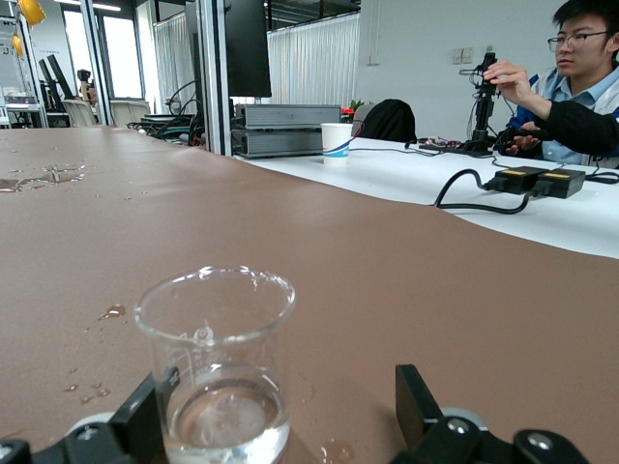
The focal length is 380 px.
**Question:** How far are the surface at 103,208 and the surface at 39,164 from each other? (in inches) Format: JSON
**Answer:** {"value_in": 15.5}

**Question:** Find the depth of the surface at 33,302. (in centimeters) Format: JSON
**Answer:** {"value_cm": 23.5}

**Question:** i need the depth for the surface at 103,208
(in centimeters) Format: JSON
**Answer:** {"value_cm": 43.5}

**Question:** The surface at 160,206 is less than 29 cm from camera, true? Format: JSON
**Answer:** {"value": false}

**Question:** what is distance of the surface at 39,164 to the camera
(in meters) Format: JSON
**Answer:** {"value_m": 0.700}

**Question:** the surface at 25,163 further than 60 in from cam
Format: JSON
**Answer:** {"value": false}

